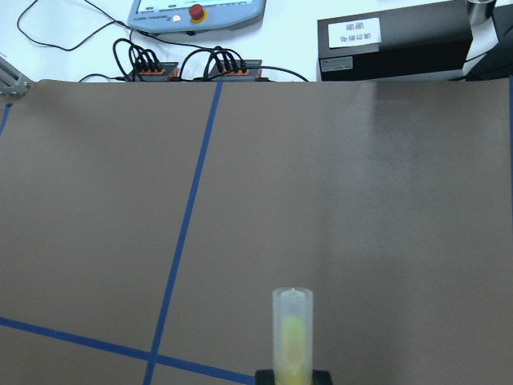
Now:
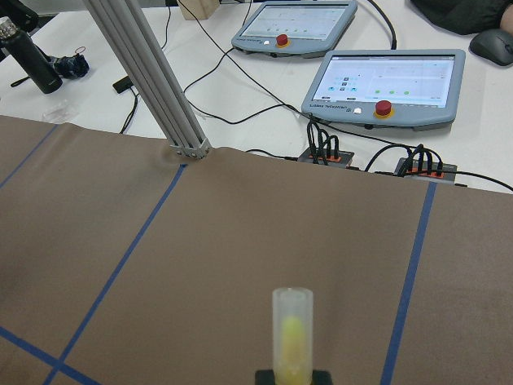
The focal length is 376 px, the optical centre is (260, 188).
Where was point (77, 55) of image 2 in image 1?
out of view
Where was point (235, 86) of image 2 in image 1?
[67, 8]
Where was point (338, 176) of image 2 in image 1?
[144, 91]
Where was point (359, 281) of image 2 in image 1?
[161, 180]
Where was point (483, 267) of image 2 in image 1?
[252, 150]
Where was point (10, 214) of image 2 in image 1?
out of view
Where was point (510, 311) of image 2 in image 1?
[267, 180]
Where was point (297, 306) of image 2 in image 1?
moved
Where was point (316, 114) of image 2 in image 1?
[141, 28]
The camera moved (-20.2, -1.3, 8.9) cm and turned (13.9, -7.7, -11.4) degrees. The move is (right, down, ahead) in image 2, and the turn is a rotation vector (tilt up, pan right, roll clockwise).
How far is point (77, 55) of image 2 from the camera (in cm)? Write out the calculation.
Same point in image 1: out of view, so can't triangulate
Depth by eye ≈ 117.4 cm
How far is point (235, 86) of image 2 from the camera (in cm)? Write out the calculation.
Same point in image 1: (67, 8)
Lens distortion: small
Corrected for the turn = (67, 8) rotated by (-13.9, 7.7, 11.4) degrees = (165, 91)
Parallax in x = 165 − 235 = -70 px
Pixels from centre = 165 − 260 = -95 px
Depth = (focal length × move right − pixels from centre × move ahead) ÷ parallax = (376 × (-20.2) − (-95) × 8.9) ÷ (-70) = (-7595.2 − (-845.5)) ÷ (-70) = -6749.7 ÷ (-70) = 96.4 cm
